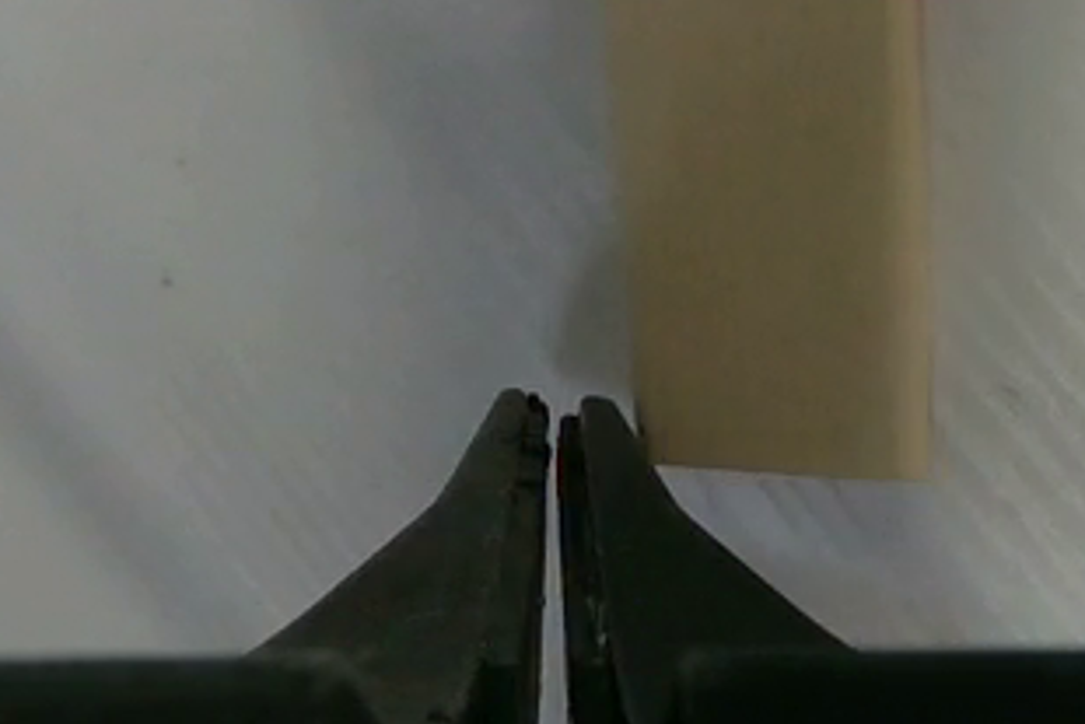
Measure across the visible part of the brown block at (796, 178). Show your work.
Physical size ≈ 3.0 cm
Edge pixels: (621, 183), (922, 175)
Size in the image = √((922 - 621)² + (183 - 175)²) = 301 px
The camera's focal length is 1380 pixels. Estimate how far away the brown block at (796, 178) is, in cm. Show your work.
Depth = focal length × physical size / size in the image = 1380 × 3.0 / 301 = 13.8 cm
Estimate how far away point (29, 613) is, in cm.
20.0
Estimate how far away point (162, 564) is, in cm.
18.8
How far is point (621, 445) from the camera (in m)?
0.126
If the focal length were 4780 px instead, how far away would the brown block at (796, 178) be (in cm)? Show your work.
Depth = focal length × physical size / size in the image = 4780 × 3.0 / 301 = 47.6 cm
